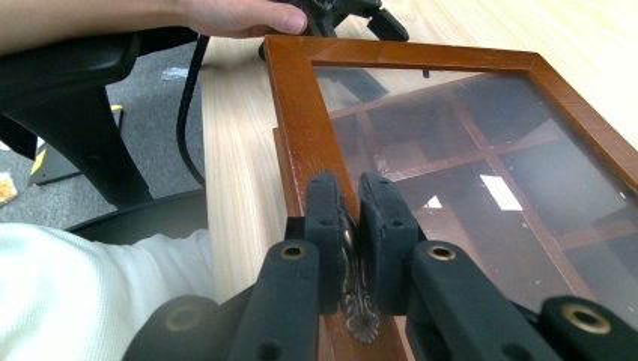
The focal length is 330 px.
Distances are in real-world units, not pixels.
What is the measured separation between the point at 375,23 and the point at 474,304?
0.327 metres

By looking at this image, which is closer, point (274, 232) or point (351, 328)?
point (351, 328)

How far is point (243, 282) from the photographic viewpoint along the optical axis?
0.234m

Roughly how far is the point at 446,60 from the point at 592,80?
158 mm

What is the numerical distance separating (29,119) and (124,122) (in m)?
1.125

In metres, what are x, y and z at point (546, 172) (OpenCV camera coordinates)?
(0.137, -0.005, 0.194)

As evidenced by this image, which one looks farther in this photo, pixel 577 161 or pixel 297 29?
pixel 297 29

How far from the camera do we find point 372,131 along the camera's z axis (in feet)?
0.620

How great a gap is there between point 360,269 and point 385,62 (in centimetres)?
17.0

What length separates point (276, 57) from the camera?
19.7cm

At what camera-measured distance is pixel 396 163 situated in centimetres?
17.9

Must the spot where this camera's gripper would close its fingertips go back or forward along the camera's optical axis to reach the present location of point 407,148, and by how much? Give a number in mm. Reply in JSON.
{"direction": "forward", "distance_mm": 74}

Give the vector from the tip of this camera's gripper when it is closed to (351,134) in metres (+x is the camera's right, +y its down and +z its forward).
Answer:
(0.010, -0.032, 0.072)

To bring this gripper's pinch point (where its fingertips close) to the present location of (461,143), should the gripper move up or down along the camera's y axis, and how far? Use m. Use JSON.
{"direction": "up", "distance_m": 0.029}

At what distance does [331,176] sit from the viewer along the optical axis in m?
0.106

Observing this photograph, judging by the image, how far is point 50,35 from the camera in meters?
0.295

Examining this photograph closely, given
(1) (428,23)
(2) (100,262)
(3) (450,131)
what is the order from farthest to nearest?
(1) (428,23) → (2) (100,262) → (3) (450,131)

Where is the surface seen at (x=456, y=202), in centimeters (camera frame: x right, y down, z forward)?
(7.3, 1.2, 17.1)

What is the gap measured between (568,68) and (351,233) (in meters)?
0.322

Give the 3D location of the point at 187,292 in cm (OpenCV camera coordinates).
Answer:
(-12.4, 10.7, 30.9)

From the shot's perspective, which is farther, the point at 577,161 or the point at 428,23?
the point at 428,23

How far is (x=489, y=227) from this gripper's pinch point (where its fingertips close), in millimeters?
97

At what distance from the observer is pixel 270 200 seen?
0.267 m

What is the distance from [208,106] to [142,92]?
51.44 inches

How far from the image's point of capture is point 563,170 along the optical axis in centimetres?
19.7

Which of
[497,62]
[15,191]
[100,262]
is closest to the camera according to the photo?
[497,62]

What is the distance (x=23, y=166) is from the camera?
1.256 metres
